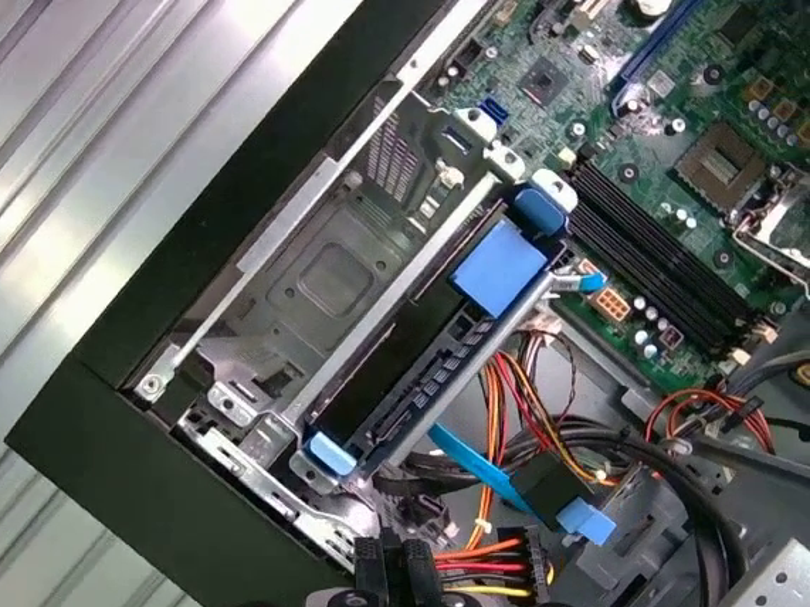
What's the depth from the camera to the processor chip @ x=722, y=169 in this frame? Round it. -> 0.32 m.
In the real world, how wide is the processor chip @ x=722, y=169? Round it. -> 0.04 m.
